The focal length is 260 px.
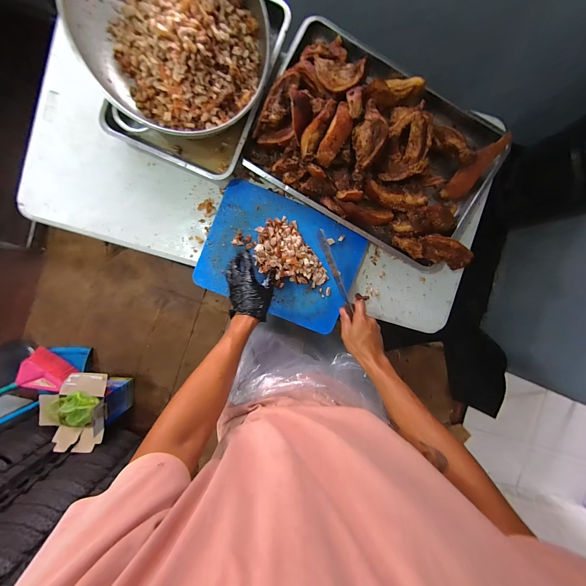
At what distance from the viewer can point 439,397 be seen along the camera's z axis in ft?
4.619

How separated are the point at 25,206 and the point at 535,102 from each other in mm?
1676

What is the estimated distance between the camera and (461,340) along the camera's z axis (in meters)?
1.313

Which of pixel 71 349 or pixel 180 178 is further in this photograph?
pixel 71 349

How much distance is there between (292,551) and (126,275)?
4.723 ft

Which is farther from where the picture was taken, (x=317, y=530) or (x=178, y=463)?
(x=178, y=463)

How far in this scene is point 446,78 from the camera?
1156 mm

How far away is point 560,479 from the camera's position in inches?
52.94

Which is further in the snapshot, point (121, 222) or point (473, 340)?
point (473, 340)

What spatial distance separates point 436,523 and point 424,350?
1295 mm

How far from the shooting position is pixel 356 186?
65.1 centimetres

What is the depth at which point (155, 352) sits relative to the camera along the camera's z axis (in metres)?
1.418

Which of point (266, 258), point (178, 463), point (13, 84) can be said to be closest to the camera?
point (178, 463)

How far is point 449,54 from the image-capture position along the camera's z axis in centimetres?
109.9

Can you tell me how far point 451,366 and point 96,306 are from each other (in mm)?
1936

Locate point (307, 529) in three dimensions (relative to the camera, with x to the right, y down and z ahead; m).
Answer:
(0.012, 0.195, 0.214)

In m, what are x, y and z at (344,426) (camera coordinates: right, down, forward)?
(0.079, 0.205, 0.400)

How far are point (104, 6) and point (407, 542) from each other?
102.7 centimetres

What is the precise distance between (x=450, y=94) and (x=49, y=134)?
1.522 metres

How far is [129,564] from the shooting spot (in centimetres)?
17.8

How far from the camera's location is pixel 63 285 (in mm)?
1394

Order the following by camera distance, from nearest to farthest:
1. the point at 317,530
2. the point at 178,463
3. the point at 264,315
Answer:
the point at 317,530 → the point at 178,463 → the point at 264,315

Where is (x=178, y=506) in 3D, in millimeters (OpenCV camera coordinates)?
(-103, 193, 235)
